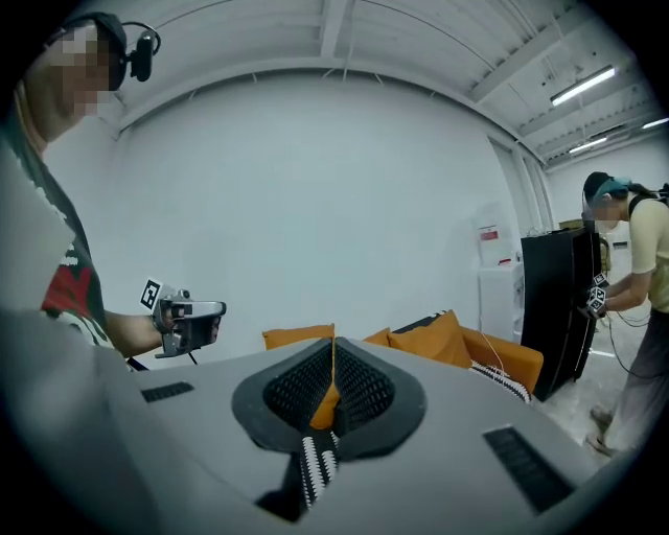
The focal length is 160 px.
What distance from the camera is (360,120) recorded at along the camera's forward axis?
89.3 cm

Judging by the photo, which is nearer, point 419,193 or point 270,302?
point 270,302

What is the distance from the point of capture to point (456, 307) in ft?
3.20

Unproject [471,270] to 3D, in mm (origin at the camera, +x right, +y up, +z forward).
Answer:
(1064, -41, 1020)

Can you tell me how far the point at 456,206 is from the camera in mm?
1015

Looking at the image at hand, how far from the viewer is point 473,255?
3.374ft

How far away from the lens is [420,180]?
0.96m

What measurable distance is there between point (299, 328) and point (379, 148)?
1211mm

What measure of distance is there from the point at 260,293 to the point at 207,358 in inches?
19.79

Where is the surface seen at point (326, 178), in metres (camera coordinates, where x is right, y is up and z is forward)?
(-0.056, 0.493, 0.831)

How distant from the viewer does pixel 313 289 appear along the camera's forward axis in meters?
0.79

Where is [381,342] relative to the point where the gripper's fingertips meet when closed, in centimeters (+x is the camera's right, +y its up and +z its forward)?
(22.0, -31.7, 59.1)

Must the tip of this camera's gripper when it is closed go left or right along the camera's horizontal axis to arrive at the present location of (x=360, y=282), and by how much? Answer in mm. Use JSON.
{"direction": "right", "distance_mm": 134}

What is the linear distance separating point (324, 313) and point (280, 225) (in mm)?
511

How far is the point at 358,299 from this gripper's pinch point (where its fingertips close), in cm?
75.0

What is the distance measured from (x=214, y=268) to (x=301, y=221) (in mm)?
516

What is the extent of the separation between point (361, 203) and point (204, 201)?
89.2cm

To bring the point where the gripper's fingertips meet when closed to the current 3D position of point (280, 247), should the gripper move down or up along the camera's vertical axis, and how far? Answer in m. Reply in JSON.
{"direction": "up", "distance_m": 0.143}

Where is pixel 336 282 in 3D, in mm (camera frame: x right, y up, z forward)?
(-2, -92, 815)

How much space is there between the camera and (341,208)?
2.752ft

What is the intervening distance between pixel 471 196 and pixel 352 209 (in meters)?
1.15

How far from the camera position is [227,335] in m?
0.68

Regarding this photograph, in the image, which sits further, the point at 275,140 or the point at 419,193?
the point at 419,193

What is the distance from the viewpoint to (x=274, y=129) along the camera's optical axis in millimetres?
780

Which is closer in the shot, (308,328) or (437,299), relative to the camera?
(308,328)
